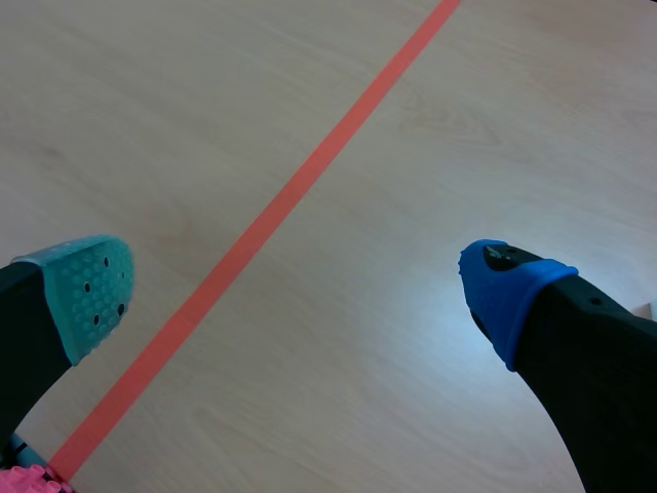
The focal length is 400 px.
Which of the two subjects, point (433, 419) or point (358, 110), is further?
point (358, 110)

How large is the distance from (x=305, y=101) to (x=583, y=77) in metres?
0.296

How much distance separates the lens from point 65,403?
0.927 ft

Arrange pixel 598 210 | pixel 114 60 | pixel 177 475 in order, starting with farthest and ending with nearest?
pixel 114 60
pixel 598 210
pixel 177 475

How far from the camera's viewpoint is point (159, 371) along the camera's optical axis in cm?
29.3

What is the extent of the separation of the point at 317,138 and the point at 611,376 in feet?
1.139

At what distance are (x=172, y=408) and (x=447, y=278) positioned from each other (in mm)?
227

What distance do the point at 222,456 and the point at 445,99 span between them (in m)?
0.373

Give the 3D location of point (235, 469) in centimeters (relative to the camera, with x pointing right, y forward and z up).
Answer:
(-6.6, 26.6, -15.1)

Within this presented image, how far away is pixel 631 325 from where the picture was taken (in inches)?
2.53

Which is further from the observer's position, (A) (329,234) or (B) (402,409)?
(A) (329,234)

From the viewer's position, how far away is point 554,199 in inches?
14.02

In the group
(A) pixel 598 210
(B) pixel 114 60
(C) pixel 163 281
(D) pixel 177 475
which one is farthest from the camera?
(B) pixel 114 60

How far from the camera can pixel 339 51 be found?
43.5cm

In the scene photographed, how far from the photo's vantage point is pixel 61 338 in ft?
0.283

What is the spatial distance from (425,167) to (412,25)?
0.199 metres

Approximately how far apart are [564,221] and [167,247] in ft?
1.116

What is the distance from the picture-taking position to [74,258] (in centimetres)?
8.7

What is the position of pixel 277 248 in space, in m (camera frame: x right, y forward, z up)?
(-0.047, 0.335, -0.003)

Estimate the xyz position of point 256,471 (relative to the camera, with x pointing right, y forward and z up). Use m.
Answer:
(-0.052, 0.266, -0.152)

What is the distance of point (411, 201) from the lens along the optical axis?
354 millimetres

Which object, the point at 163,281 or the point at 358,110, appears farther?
the point at 358,110

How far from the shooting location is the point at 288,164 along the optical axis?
371 mm
